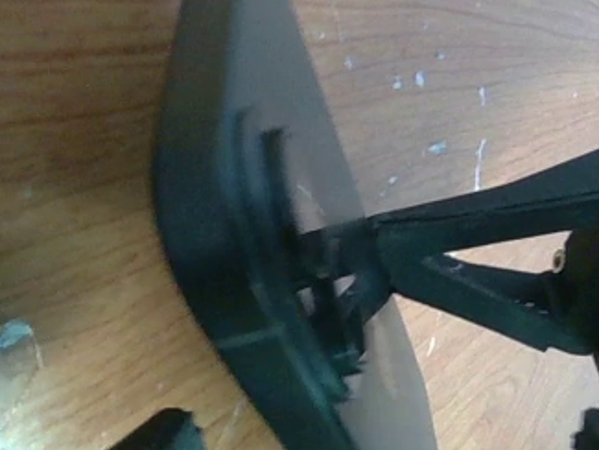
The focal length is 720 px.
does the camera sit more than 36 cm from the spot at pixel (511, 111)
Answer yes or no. No.
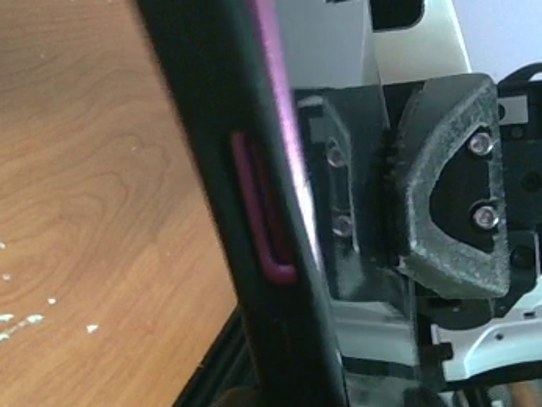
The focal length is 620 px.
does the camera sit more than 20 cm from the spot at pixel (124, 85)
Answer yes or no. Yes.
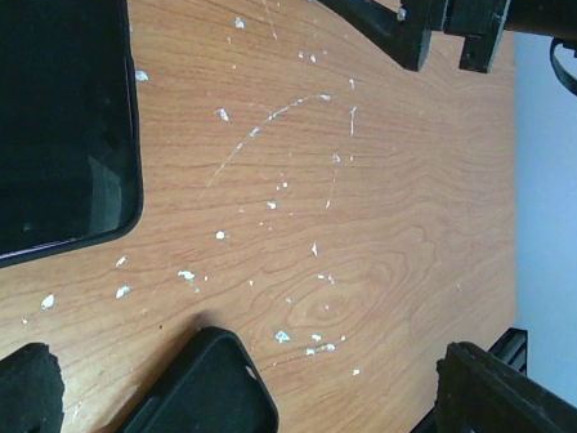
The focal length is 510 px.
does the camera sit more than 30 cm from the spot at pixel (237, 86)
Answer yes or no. No.
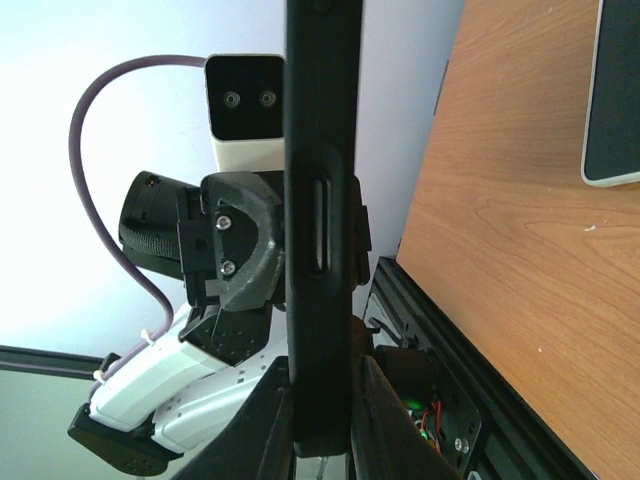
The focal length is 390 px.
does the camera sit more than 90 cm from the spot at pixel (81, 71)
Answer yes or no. No.
